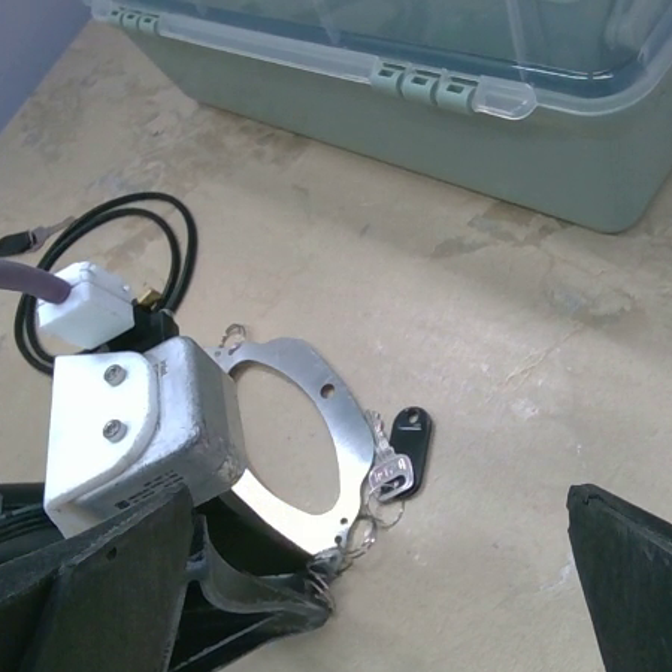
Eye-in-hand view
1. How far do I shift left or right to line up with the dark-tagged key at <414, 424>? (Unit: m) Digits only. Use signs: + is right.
0.016
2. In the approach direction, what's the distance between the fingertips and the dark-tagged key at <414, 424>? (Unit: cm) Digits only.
12.8
